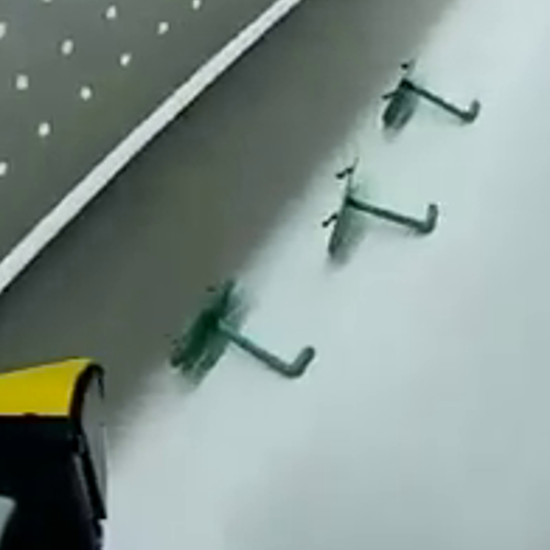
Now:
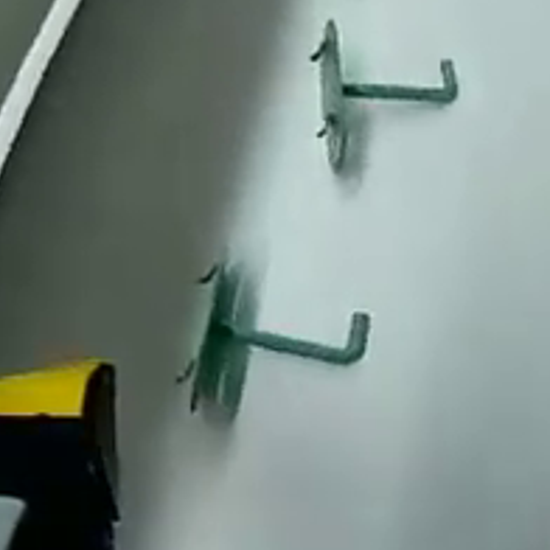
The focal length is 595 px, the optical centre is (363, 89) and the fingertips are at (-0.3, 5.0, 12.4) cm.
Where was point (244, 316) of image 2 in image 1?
[233, 322]
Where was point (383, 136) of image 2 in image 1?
[369, 242]
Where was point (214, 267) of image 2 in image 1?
[222, 284]
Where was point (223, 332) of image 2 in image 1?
[214, 326]
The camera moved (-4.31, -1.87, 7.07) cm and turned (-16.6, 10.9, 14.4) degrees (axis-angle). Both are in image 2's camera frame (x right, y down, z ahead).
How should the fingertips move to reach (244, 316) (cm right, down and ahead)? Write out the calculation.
Match in image 1: (233, 322)
Lens distortion: too large to triangulate
Estimated depth: about 15.3 cm
Right of the camera: about -3.3 cm
Down from the camera: about 6.2 cm
From the fingertips = (right, down, depth) - fingertips = (-3.3, 6.2, 15.3) - (-0.3, 5.0, 12.4) = (-3.0, 1.2, 2.9) cm
Between the fingers? no
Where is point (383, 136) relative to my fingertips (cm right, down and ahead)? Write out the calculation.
Match in image 1: (369, 242)
Lens distortion: small
With the camera's turn undone = (369, 242) rotated by (16.6, -10.9, -14.4) degrees = (273, 76)
Disparity in x = 273 - 383 = -110 px
Pixels from centre = 273 - 363 = -90 px
Depth = (focal length * move right - pixels from centre * move ahead) / disparity = (595 * (-4.31) - (-90) * 7.07) / (-110) = (-2564.45 - (-636.3)) / (-110) = -1928.15 / (-110) = 17.5 cm
Right of the camera = (x - centre x) * depth / focal length = (383 - 363) * 17.5 / 595 = 0.6 cm
Down from the camera = (y - centre y) * depth / focal length = (136 - 89) * 17.5 / 595 = 1.4 cm
From the fingertips = (right, down, depth) - fingertips = (0.6, 1.4, 17.5) - (-0.3, 5.0, 12.4) = (0.9, -3.6, 5.1) cm
Between the fingers? no
